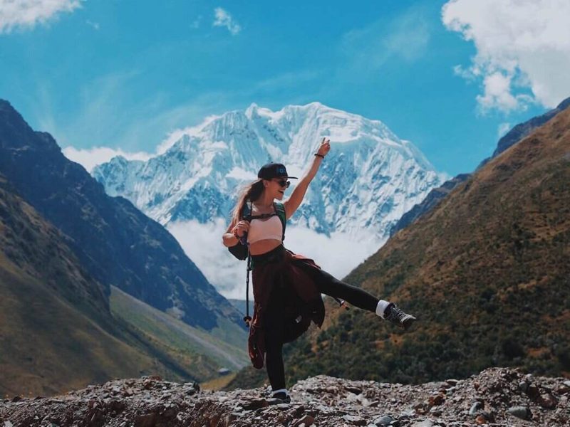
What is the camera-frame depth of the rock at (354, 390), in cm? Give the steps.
Edges: (344, 387), (362, 392)
Physical size across the line of sight ≈ 36.2 cm
Size in pixels = √((362 − 344)² + (392 − 387)²) = 19 px
Focal length ≈ 670 px
Distance from the camera = focal length × physical size / size in pixels = 670 × 36.2 / 19 = 1276.5 cm
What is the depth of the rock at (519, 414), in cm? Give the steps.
Edges: (508, 409), (531, 417)
Physical size across the line of sight ≈ 36.5 cm
Size in pixels = √((531 − 508)² + (417 − 409)²) = 24 px
Distance from the camera = focal length × physical size / size in pixels = 670 × 36.5 / 24 = 1019.0 cm
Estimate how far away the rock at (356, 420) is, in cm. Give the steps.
Edges: (342, 418), (366, 421)
Physical size across the line of sight ≈ 25.6 cm
Size in pixels = √((366 − 342)² + (421 − 418)²) = 24 px
Distance from the camera = focal length × physical size / size in pixels = 670 × 25.6 / 24 = 714.7 cm
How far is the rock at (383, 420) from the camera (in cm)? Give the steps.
Edges: (374, 420), (392, 420)
Physical size across the line of sight ≈ 18.7 cm
Size in pixels = 392 − 374 = 18 px
Distance from the camera = focal length × physical size / size in pixels = 670 × 18.7 / 18 = 696.1 cm
